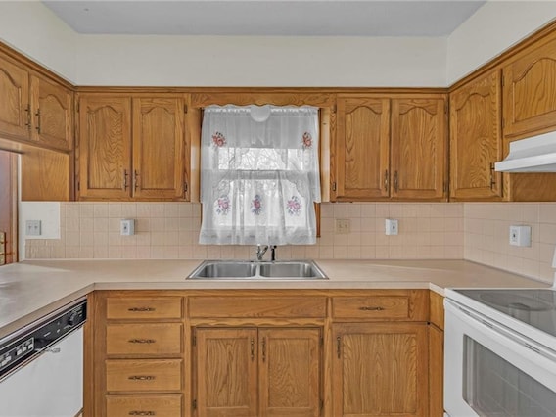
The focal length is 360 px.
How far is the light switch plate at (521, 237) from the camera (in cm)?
197.0
